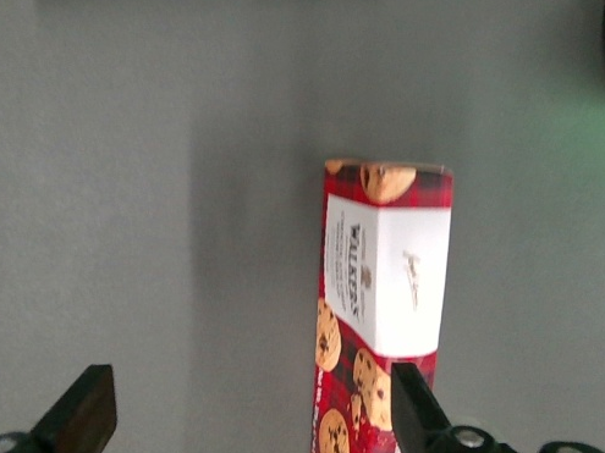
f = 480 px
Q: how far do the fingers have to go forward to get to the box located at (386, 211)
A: 0.070 metres in the pointing direction.
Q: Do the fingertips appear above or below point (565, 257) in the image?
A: The fingertips appear below point (565, 257) in the image.
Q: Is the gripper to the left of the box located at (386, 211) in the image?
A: yes
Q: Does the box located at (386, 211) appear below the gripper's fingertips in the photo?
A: No.
